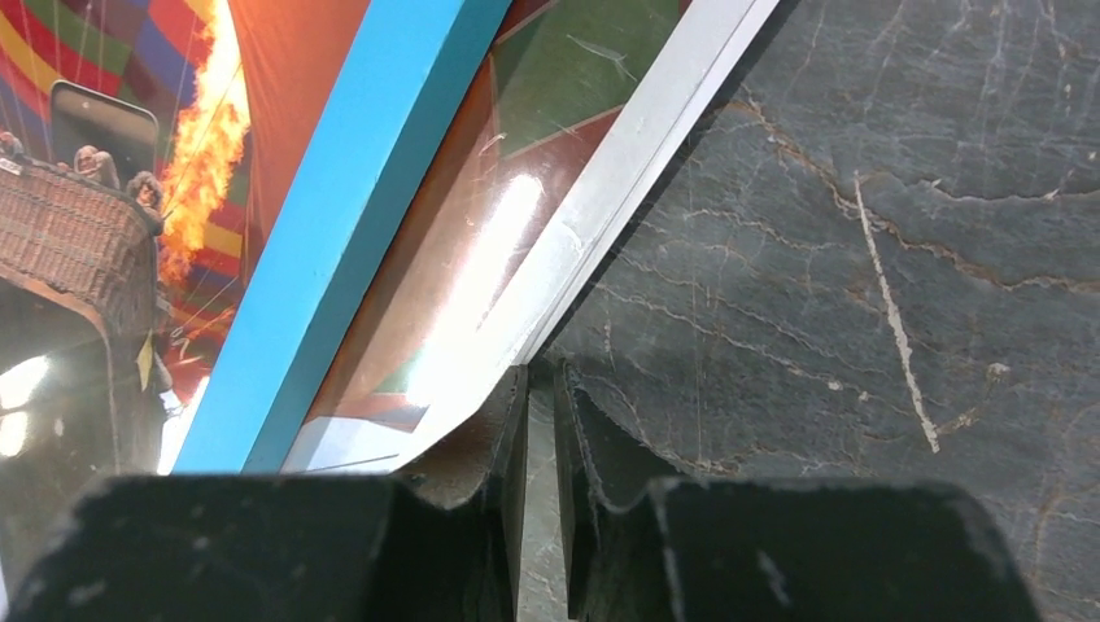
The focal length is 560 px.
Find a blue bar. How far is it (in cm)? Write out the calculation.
Pixel: (418, 46)
Edge pixels: (282, 207), (381, 256)
Size in the image = sqrt((381 - 282)**2 + (256 - 207)**2) = 110 px
Physical size ~ 2.6 cm
Depth = focal length * physical size / size in the image = 560 * 2.6 / 110 = 13.2 cm
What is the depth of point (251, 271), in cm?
16.7
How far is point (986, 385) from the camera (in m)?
0.129
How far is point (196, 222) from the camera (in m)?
0.169
